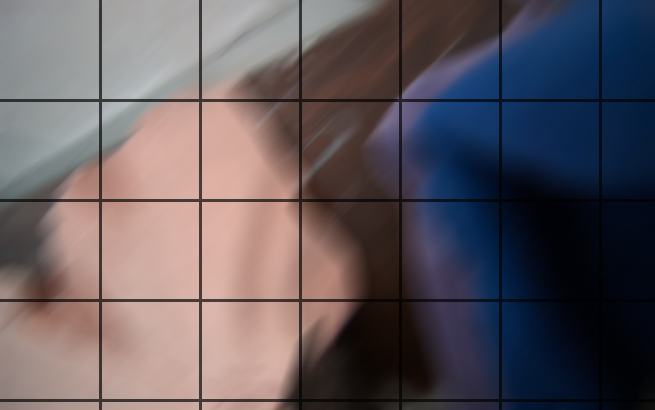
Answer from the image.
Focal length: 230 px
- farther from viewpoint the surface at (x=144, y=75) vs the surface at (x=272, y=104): the surface at (x=144, y=75)
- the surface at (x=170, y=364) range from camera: 12.9 centimeters
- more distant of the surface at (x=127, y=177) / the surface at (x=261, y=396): the surface at (x=127, y=177)
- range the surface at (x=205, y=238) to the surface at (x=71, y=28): 12.2 centimeters
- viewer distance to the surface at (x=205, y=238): 11.7 centimeters
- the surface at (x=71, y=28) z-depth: 11.8 centimeters
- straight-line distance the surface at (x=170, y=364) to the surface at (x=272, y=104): 14.2 centimeters
